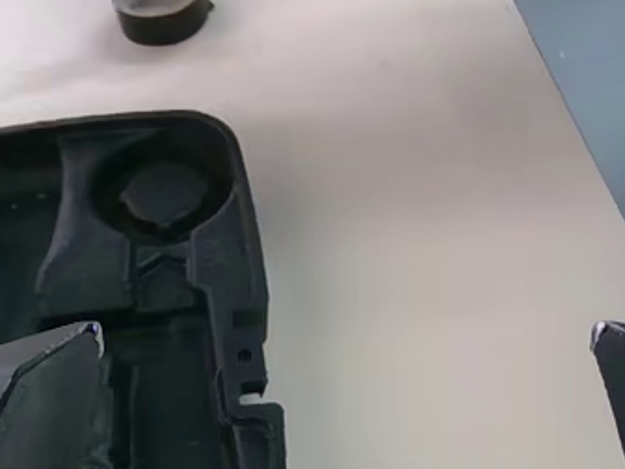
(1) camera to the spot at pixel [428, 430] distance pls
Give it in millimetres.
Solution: 234 mm or so.
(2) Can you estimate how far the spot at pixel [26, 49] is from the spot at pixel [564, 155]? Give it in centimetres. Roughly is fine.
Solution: I get 26 cm.
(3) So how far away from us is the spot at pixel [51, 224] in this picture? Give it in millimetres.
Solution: Close to 288 mm.
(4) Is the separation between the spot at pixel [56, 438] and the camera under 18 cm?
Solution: Yes
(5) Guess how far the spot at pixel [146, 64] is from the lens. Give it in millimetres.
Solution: Roughly 363 mm from the viewpoint.
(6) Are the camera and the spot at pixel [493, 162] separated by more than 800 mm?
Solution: No
